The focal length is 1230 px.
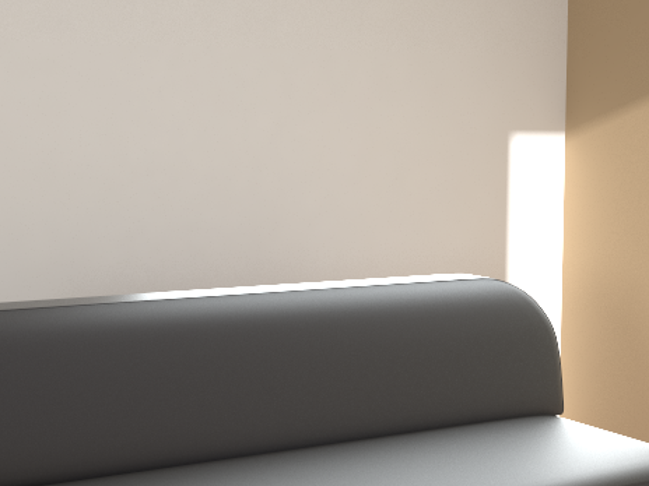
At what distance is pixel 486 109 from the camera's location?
4.71 meters

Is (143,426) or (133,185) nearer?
(143,426)

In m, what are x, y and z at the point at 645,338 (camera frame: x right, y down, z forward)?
(1.19, 0.35, 4.63)

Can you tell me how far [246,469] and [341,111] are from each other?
70.4 inches

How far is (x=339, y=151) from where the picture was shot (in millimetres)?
4374

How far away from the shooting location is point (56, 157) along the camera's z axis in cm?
381

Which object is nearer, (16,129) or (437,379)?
(437,379)

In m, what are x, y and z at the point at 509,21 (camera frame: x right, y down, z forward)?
(0.72, -0.86, 4.74)

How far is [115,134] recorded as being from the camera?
3912 mm

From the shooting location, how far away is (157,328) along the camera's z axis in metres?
3.03

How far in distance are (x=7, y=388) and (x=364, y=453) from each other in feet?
2.90

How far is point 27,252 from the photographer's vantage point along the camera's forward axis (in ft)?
12.4

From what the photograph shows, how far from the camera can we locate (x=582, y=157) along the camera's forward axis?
16.0 feet

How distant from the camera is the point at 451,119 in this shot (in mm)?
4628

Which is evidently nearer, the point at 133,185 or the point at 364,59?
the point at 133,185

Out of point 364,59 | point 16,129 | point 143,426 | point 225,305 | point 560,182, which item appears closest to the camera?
point 143,426

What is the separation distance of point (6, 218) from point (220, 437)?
3.87 feet

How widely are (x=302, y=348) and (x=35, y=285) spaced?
1048 millimetres

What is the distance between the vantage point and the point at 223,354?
121 inches

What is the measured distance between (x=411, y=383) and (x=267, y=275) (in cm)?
106

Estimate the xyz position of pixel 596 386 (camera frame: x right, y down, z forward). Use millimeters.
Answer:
(1060, 557, 4859)

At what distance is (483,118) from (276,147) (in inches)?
36.3

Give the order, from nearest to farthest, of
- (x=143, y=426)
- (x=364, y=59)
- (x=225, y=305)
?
(x=143, y=426) < (x=225, y=305) < (x=364, y=59)
